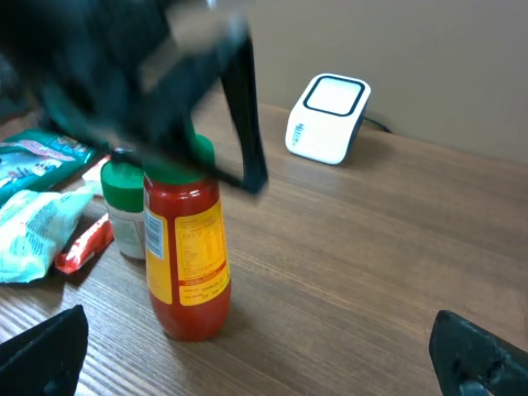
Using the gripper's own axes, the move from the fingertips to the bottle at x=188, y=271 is 4.5 centimeters to the left, 6.4 centimeters down and 11.2 centimeters forward.
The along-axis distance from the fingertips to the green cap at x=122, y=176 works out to 19.4 centimeters.
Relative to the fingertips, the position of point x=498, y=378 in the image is lower.
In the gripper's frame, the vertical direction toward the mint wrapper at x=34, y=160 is down.
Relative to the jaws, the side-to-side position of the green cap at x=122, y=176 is 11.1 centimeters to the left.
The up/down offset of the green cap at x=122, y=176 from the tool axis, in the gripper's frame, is 3.3 centimeters down.
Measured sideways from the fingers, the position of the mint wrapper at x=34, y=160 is 27.4 centimeters to the left.
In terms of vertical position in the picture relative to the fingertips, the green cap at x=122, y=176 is further up.
